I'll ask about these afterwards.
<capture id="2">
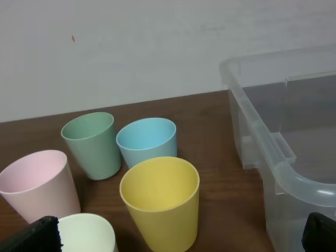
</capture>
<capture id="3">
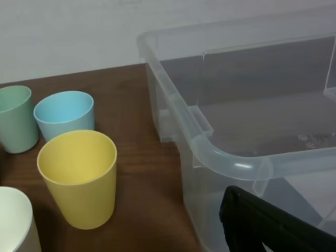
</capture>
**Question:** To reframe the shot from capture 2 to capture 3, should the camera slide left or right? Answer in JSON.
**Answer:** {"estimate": "right"}

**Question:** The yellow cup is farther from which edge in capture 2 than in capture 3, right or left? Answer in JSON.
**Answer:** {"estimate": "left"}

